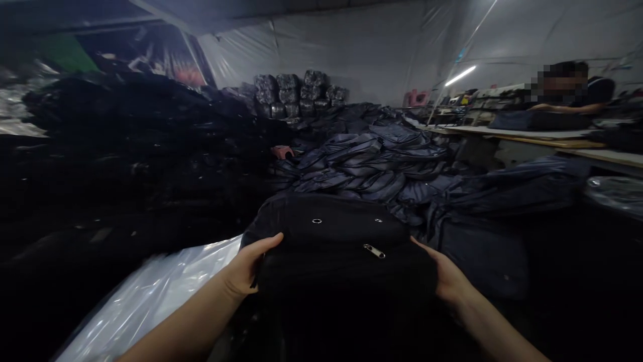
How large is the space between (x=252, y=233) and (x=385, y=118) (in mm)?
3308

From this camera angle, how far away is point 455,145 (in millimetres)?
2204

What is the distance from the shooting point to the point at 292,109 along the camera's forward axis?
3997 millimetres

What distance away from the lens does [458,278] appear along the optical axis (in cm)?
24.0

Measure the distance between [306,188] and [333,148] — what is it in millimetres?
555

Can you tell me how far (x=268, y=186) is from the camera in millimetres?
1501

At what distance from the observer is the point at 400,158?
3.983 feet

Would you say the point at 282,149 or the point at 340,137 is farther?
the point at 282,149

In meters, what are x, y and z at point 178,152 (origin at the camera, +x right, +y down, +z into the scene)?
(-1.113, -0.300, 1.191)

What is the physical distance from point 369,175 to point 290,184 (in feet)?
2.68

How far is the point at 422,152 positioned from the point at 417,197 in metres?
0.47

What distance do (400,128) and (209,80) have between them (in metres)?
5.03

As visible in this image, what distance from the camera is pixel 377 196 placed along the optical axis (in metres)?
1.17

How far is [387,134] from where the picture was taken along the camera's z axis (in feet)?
4.45

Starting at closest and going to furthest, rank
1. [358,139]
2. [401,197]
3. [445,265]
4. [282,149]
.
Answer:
[445,265], [401,197], [358,139], [282,149]

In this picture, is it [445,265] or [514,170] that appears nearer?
[445,265]

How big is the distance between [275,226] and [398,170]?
1.25 metres

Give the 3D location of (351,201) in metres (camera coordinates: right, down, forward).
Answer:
(0.053, 0.051, 0.326)

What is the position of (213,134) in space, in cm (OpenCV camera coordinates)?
(-92.7, -53.4, 130.5)

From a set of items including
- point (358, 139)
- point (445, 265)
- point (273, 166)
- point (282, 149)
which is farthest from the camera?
point (282, 149)

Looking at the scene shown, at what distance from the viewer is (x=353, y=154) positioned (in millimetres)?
1328

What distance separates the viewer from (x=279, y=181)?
5.330 ft

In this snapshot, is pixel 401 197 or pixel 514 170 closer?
pixel 514 170
